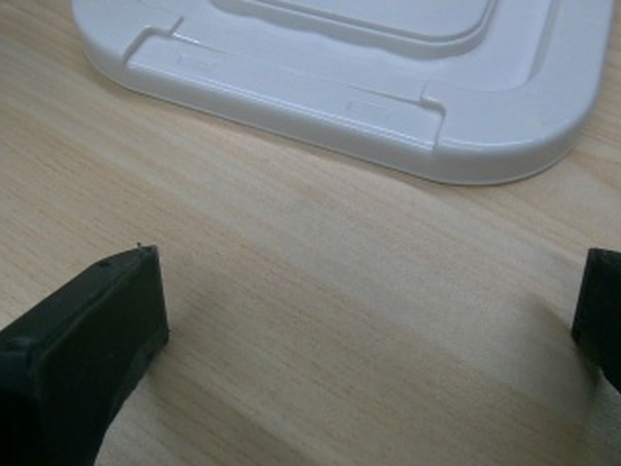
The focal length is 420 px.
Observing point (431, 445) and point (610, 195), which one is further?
point (610, 195)

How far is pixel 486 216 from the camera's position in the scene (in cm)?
10.8

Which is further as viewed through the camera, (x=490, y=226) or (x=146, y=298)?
(x=490, y=226)

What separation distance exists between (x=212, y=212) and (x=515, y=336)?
80 mm

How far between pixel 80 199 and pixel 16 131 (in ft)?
0.116

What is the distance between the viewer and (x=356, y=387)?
0.091m

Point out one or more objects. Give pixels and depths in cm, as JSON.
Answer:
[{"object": "white plastic bin lid", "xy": [358, 66], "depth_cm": 12.6}]

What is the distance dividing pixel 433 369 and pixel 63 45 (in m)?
0.155

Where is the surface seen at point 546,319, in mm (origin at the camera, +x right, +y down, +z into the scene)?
(55, 20, 95)

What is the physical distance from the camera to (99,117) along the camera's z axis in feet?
0.427

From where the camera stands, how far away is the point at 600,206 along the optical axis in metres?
0.108

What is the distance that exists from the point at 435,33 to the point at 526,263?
7.3cm

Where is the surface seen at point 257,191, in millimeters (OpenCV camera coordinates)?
(-14, -11, 115)

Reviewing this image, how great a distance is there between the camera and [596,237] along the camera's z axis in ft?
0.341

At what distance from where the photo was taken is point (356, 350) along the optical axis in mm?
94

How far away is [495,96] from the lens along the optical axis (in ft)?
0.361

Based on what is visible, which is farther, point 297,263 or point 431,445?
point 297,263

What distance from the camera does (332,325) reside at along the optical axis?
9.7cm
